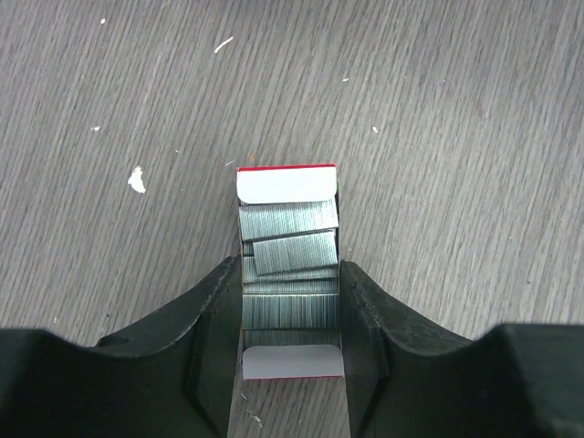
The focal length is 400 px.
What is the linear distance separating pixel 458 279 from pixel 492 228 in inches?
0.95

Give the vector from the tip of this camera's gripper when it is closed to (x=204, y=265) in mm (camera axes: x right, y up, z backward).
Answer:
(-33, 1, -5)

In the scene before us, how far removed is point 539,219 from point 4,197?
213 millimetres

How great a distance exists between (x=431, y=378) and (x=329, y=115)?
0.413 feet

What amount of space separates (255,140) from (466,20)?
99 millimetres

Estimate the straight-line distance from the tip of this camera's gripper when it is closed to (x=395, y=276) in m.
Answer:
0.041

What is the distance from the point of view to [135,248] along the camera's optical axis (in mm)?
155

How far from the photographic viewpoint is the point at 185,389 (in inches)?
2.67

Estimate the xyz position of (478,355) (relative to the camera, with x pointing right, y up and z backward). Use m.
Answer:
(0.019, -0.014, -0.040)

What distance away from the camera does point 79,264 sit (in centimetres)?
15.5

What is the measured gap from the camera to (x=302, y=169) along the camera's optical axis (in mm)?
141

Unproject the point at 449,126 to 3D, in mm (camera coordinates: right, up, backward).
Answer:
(63, 37, -156)

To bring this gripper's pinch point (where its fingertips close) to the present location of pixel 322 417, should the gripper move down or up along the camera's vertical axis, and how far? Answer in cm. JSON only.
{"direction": "down", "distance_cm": 5.7}

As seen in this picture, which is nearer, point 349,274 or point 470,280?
point 349,274

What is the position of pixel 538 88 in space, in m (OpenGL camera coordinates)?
(0.099, 0.052, -0.156)

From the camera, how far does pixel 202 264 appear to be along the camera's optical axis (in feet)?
0.505

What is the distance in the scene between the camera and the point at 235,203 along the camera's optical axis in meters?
0.155

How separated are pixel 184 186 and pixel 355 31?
0.093m

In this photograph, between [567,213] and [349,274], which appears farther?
[567,213]

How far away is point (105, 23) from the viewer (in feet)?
0.529

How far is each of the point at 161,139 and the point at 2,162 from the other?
65 mm

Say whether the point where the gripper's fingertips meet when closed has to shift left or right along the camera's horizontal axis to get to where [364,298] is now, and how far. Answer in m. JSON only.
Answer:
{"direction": "right", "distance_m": 0.019}

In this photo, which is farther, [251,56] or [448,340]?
[251,56]

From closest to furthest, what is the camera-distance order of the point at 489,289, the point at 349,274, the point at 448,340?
the point at 448,340
the point at 349,274
the point at 489,289

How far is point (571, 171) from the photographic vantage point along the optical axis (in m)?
0.154

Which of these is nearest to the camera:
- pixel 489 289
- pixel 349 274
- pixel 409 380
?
pixel 409 380

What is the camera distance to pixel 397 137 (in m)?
0.156
